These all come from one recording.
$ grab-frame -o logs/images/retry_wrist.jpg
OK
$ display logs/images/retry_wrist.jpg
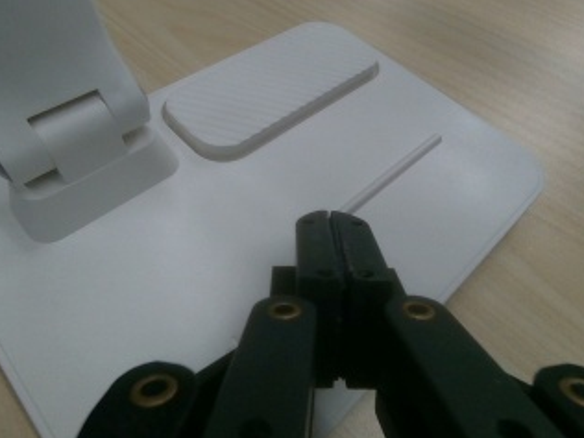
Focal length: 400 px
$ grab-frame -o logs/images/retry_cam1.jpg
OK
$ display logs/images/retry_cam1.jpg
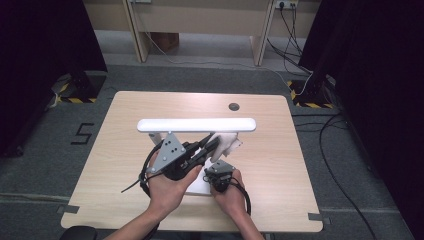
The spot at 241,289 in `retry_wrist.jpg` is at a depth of 11.0 cm.
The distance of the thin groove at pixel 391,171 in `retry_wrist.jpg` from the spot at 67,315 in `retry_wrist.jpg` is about 10.5 cm.
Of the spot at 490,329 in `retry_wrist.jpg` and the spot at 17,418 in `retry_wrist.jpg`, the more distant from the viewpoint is the spot at 490,329 in `retry_wrist.jpg`.
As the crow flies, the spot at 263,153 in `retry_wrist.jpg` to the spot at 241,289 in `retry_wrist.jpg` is 4.9 cm.
